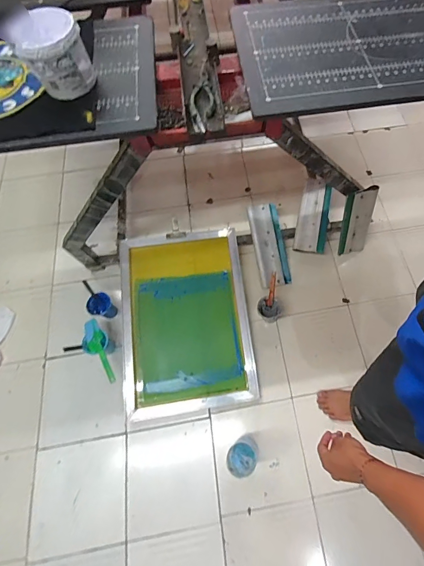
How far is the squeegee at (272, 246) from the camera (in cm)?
143.7
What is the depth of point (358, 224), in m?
1.34
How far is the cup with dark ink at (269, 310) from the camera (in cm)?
132.2
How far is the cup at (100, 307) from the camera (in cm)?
131.3
